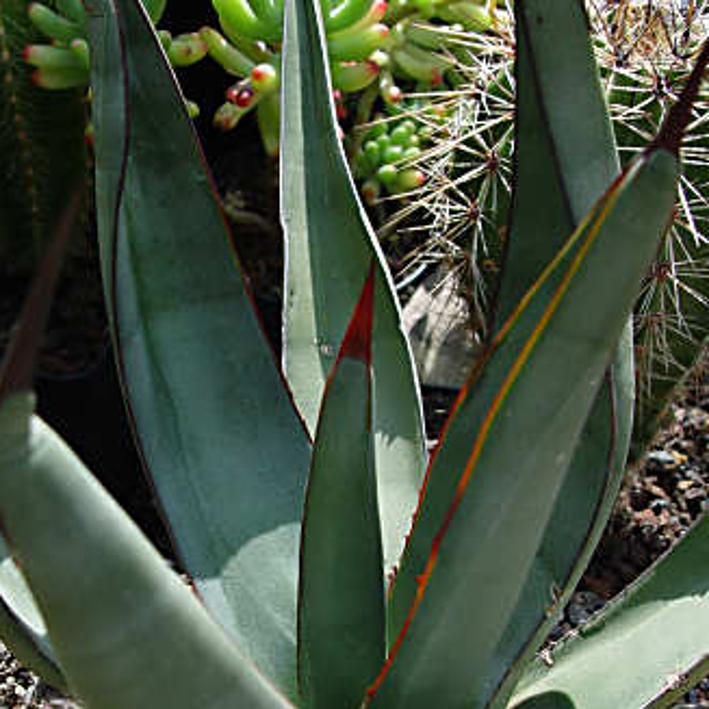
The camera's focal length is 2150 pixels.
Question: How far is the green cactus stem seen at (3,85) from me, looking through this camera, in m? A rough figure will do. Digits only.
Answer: 0.92

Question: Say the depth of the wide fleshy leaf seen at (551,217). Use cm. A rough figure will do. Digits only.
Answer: 68

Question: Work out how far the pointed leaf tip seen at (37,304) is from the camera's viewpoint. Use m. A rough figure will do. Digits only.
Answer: 0.49

